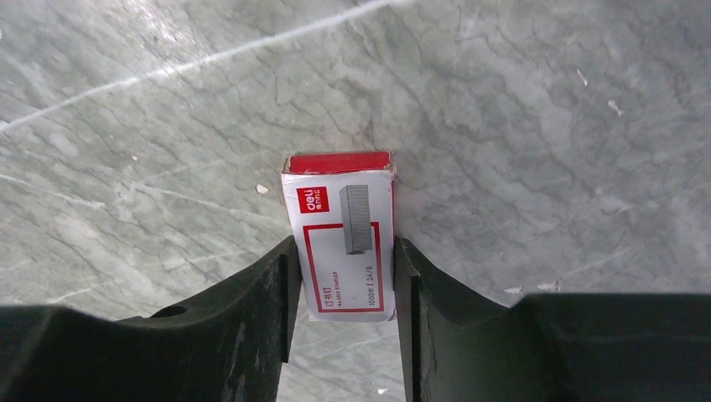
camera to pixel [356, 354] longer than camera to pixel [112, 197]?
yes
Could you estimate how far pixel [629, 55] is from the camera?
around 115 millimeters
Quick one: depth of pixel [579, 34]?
around 112 millimeters
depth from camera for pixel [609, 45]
around 113 millimeters
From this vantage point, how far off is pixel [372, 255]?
around 137 millimeters
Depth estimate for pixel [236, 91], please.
around 123 millimeters
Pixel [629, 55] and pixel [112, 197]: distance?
around 192 millimeters
